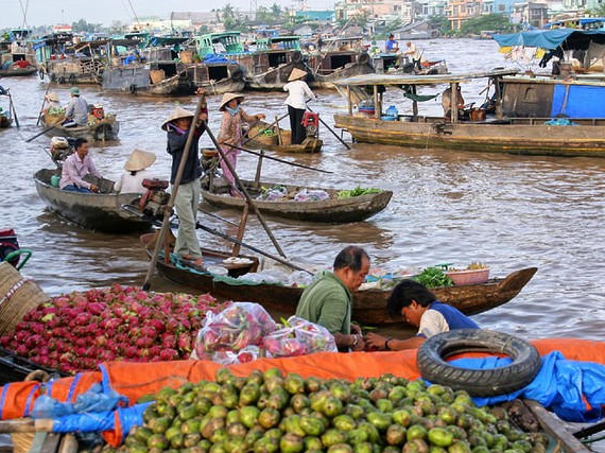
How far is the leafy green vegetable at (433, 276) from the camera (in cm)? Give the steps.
Edge pixels: (414, 279), (449, 276)
Real size ≈ 29.1 cm
Size in the image = sqrt((449 - 414)^2 + (279 - 276)^2) = 35 px
Focal length ≈ 790 px
Distance = focal length * real size / size in the image = 790 * 29.1 / 35 = 656.8 cm
